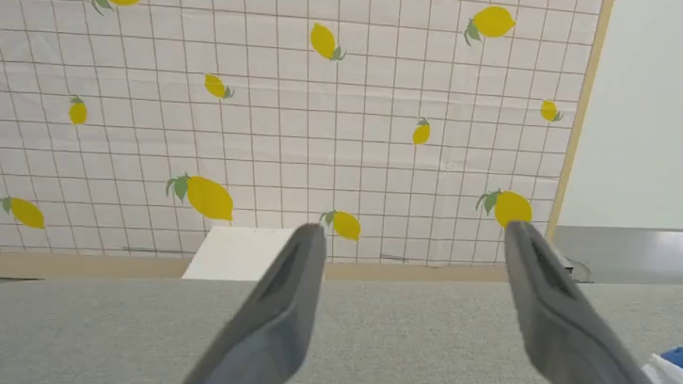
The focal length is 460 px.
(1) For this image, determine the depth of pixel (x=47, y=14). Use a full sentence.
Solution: The distance between the lens and pixel (x=47, y=14) is 770 mm.
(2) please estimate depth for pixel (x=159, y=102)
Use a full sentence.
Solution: In this image, the depth of pixel (x=159, y=102) is roughly 826 mm.
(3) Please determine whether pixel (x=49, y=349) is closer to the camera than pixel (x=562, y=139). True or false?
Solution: true
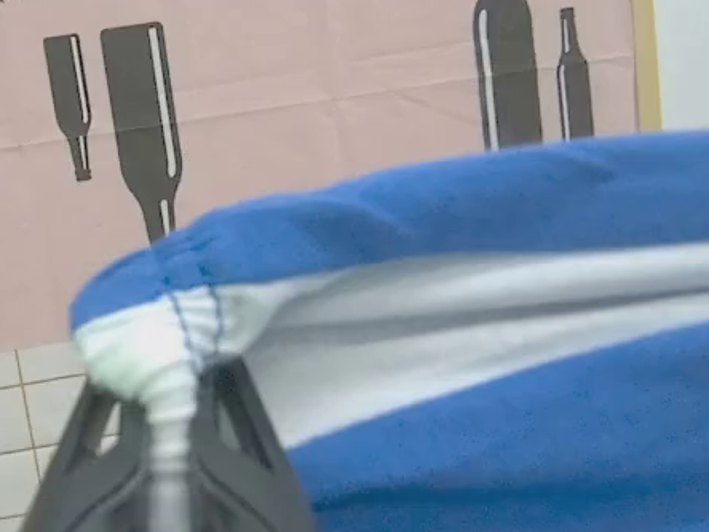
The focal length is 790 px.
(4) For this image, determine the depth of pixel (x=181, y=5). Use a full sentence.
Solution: The distance between the lens and pixel (x=181, y=5) is 557 mm.
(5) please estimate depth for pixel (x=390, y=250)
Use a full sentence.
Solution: In this image, the depth of pixel (x=390, y=250) is roughly 116 mm.
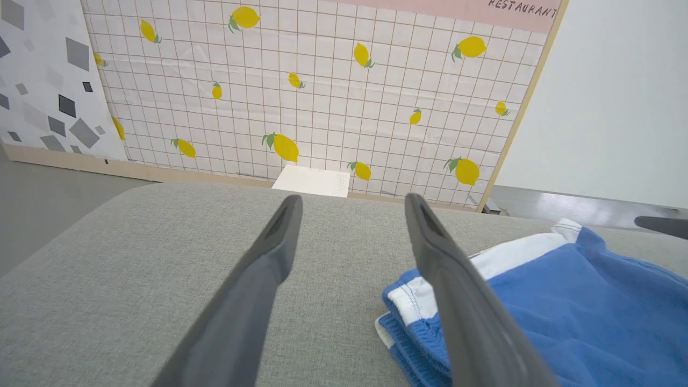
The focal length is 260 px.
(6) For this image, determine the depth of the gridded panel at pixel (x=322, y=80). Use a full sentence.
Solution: The distance between the lens and the gridded panel at pixel (x=322, y=80) is 742 mm.
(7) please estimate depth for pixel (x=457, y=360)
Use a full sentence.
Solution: In this image, the depth of pixel (x=457, y=360) is roughly 62 mm.
